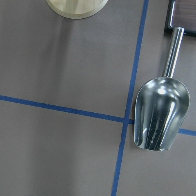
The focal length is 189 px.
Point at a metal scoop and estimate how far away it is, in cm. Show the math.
Position in the image: (160, 116)
Edges: (146, 82), (189, 98)
Size in pixels = √((189 - 146)² + (98 - 82)²) = 46 px
True size ≈ 8.4 cm
Depth = focal length × true size / size in pixels = 189 × 8.4 / 46 = 34.5 cm
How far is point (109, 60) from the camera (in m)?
0.407
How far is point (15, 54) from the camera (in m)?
0.418
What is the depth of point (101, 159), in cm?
38.9
